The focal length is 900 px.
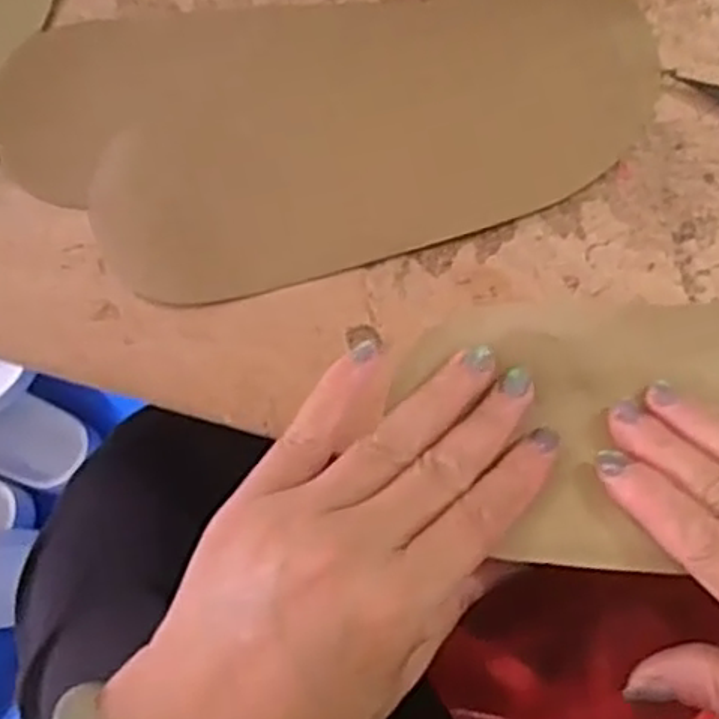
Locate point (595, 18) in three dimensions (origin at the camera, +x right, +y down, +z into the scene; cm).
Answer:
(10.7, -15.4, 39.1)

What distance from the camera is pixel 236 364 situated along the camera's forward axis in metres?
0.36

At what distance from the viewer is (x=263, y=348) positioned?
358 millimetres

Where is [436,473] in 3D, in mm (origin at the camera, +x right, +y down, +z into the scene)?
(25, 37, 291)

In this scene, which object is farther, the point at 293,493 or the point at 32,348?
the point at 32,348

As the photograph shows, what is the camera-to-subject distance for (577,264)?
35.7cm

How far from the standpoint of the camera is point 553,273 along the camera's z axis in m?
0.36

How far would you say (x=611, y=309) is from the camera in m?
0.31

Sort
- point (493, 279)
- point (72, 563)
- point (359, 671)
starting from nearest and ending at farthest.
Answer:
point (359, 671) → point (493, 279) → point (72, 563)

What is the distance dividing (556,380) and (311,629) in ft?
0.39

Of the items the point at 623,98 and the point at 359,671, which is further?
the point at 623,98

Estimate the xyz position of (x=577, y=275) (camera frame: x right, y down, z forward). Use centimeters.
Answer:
(8.8, -3.4, 35.5)

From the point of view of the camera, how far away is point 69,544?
0.54 m

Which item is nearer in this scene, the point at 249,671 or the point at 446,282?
the point at 249,671

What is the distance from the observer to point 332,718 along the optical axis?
0.870 feet

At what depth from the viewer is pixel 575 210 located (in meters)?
0.36

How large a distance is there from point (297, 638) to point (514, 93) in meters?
0.25

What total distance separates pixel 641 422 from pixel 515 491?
0.05m

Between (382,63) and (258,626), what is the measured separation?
9.51 inches

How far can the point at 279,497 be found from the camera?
285 mm

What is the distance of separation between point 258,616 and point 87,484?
0.32m

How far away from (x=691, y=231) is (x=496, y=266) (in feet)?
0.27

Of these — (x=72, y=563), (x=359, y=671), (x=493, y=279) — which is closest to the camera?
(x=359, y=671)
